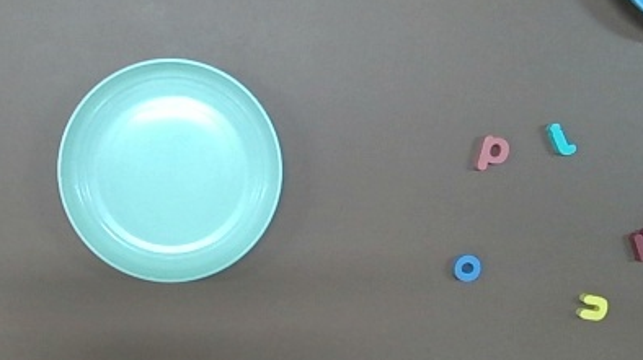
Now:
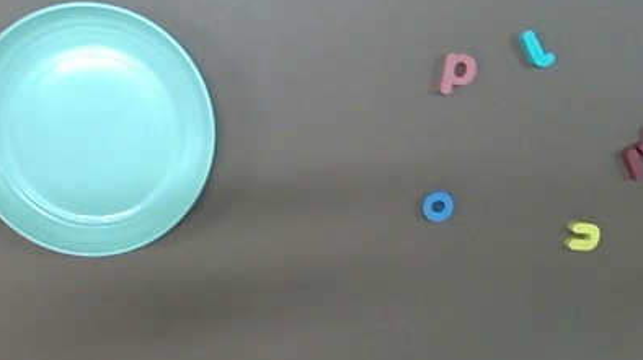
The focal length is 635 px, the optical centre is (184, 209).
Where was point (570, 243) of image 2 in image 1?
[581, 312]
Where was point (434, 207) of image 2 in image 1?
[464, 268]
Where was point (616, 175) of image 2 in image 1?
[623, 256]
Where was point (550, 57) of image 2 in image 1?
[573, 148]
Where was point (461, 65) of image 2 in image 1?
[496, 147]
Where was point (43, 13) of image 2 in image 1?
[144, 65]
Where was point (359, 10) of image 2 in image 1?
[412, 91]
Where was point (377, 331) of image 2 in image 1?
out of view
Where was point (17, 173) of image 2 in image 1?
[99, 200]
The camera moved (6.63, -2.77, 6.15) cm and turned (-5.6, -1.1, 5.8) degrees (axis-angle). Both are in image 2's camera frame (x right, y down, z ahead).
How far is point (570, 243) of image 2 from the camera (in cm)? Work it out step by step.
In image 1: (581, 312)
Lens distortion: small
Without the rotation = (581, 312) rotated by (5.6, 1.1, -5.8) degrees = (600, 209)
Parallax in y = 209 - 243 = -34 px
Pixels from centre = 209 - 209 = 0 px
Depth = (focal length · move down - pixels from centre · move ahead) / parallax = (635 · (-2.77) - 0 · 6.15) / (-34) = (-1758.95 - 0) / (-34) = -1758.95 / (-34) = 51.7 cm
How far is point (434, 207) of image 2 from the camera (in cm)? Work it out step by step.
In image 1: (464, 268)
Lens distortion: small
Without the rotation = (464, 268) rotated by (5.6, 1.1, -5.8) degrees = (479, 177)
Parallax in x = 479 - 434 = 45 px
Pixels from centre = 479 - 184 = 295 px
Depth = (focal length · move right - pixels from centre · move ahead) / parallax = (635 · 6.63 - 295 · 6.15) / 45 = (4210.05 - 1814.25) / 45 = 2395.8 / 45 = 53.2 cm
